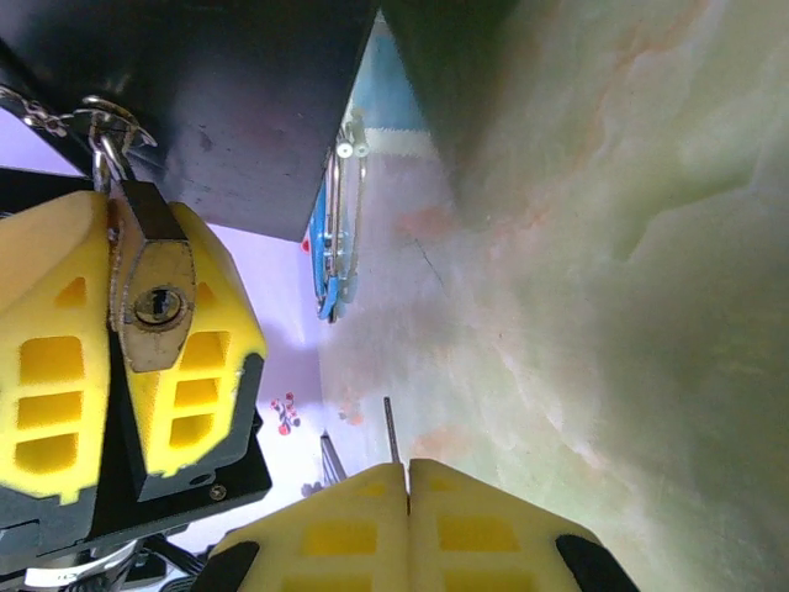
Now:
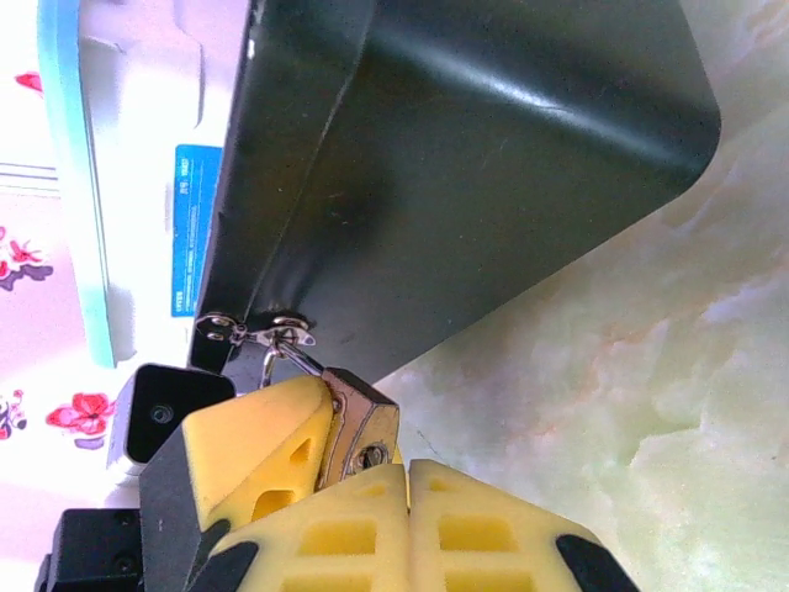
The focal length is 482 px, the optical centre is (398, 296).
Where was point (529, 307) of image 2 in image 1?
[529, 36]
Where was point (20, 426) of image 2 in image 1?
hidden
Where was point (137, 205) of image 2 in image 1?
out of view
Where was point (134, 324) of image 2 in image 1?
hidden
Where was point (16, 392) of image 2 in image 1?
hidden
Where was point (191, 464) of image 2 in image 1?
out of view
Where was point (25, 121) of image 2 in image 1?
out of view
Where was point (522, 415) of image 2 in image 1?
[509, 203]
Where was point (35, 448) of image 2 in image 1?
hidden
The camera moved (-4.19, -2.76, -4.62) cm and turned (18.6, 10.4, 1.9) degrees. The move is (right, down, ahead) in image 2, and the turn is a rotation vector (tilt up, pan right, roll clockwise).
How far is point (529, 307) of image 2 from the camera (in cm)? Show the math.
Same point in image 1: (529, 36)
Lens distortion: small
Corrected for the turn = (529, 36) rotated by (-18.6, -10.4, -1.9) degrees = (424, 216)
Disparity in x = 424 - 529 = -105 px
Pixels from centre = 424 - 398 = 26 px
Depth = (focal length * move right - pixels from centre * move ahead) / disparity = (482 * (-4.19) - 26 * (-4.62)) / (-105) = (-2019.58 - (-120.12)) / (-105) = -1899.46 / (-105) = 18.1 cm
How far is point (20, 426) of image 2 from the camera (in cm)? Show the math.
Same point in image 1: hidden, so can't triangulate
Estimated depth ~ 67.3 cm
